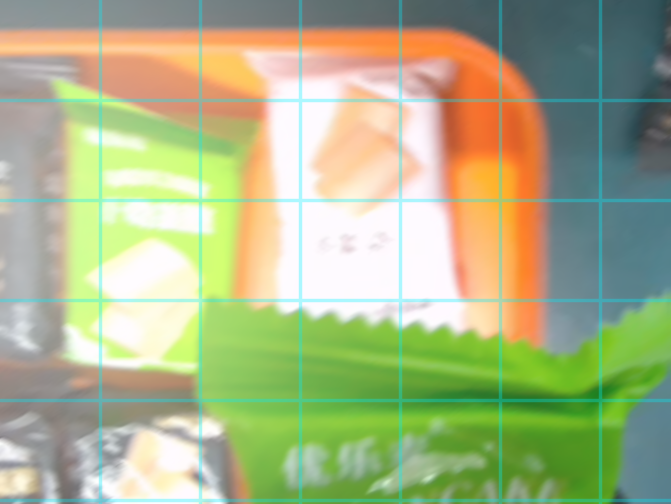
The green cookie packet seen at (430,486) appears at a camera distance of 72 mm.
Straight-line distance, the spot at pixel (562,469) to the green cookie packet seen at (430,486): 15 mm.
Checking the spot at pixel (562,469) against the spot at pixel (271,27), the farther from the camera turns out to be the spot at pixel (271,27).
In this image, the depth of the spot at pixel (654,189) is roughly 173 mm.
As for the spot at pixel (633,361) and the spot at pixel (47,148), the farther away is the spot at pixel (47,148).
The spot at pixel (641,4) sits 159 mm from the camera.
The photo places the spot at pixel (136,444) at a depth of 201 mm.
